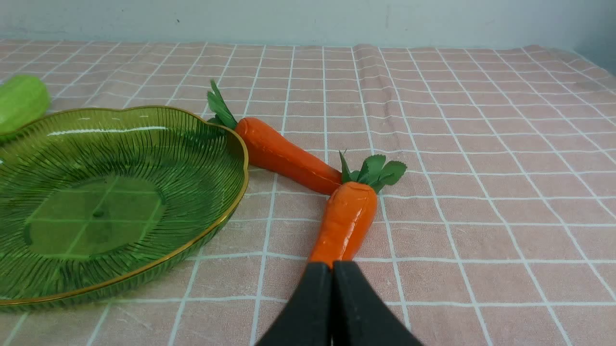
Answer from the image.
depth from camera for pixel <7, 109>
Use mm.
Around 433 millimetres.
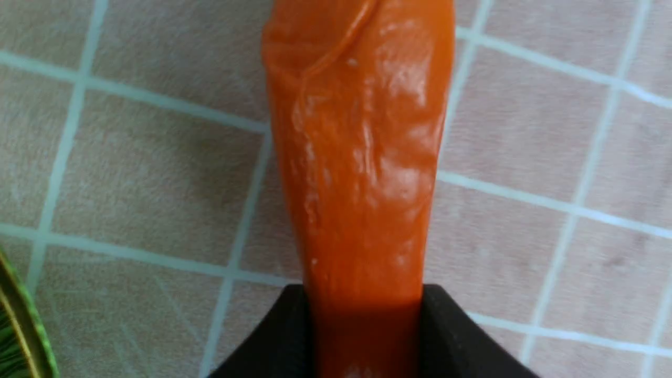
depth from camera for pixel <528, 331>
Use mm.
Around 152 millimetres.
